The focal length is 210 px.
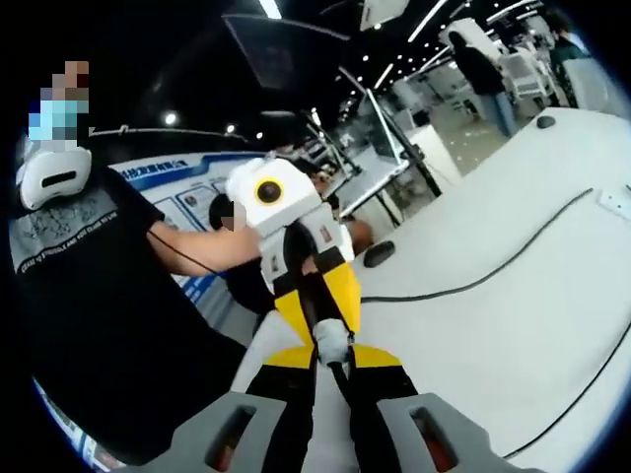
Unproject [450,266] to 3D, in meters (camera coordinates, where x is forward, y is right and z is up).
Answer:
(0.355, 0.244, -0.042)

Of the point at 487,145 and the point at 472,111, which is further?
the point at 472,111

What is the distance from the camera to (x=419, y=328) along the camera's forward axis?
30.4cm

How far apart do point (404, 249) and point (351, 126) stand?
15.003 feet

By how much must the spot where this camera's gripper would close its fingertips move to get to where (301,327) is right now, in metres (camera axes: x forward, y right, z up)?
(0.016, -0.021, 0.002)

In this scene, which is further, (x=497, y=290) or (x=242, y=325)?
(x=242, y=325)

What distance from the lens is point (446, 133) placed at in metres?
3.329

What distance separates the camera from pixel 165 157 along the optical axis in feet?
5.013

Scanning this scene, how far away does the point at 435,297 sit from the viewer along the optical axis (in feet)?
1.082

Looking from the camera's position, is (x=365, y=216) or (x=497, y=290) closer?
(x=497, y=290)

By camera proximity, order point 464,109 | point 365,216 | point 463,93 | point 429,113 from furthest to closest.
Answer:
point 429,113
point 464,109
point 463,93
point 365,216

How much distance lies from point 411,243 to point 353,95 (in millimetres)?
4924

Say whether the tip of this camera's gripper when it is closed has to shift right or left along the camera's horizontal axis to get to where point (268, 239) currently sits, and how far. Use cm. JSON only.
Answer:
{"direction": "left", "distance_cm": 6.1}

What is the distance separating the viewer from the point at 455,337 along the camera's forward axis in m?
0.241

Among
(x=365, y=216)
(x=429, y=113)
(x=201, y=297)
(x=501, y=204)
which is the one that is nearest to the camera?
(x=501, y=204)

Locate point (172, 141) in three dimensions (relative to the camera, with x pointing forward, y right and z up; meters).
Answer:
(1.650, -1.715, 1.165)

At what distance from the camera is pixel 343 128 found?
420.5 cm

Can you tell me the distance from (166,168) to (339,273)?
2178 millimetres

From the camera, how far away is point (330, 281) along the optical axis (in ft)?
0.499

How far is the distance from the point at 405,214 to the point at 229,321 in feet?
6.592

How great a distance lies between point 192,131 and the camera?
1.992 meters

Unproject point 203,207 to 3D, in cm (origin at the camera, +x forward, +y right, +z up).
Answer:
(174.3, -116.9, 36.4)

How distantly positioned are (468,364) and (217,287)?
5.690ft

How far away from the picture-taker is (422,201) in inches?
82.62

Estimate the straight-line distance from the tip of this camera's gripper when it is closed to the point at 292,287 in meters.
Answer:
0.053

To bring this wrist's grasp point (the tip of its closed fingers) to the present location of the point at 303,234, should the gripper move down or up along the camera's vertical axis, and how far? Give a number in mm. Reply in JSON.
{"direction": "up", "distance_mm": 72}

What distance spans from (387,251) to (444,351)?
1.034 ft
